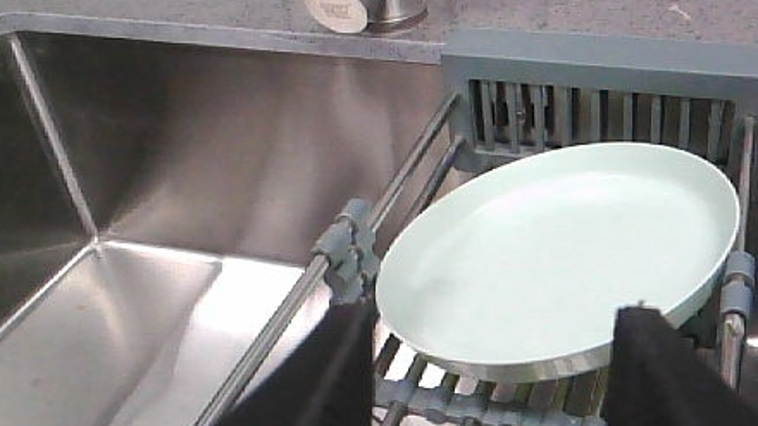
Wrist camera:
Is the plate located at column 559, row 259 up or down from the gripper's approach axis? Down
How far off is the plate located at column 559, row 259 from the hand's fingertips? Approximately 32.6 cm
